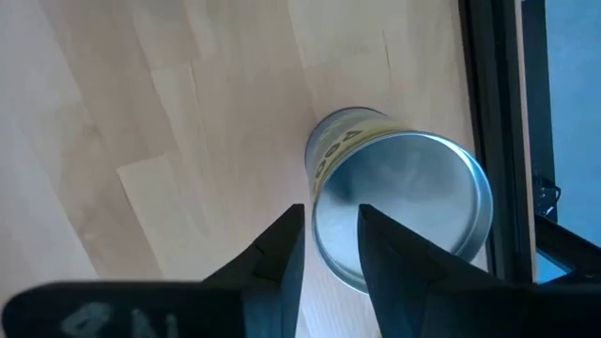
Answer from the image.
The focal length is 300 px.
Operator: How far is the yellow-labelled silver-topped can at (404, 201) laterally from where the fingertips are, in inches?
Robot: 1.2 inches right, more or less.
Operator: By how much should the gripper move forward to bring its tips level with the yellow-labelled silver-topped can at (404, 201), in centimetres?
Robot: 1.1 centimetres from the fingertips.
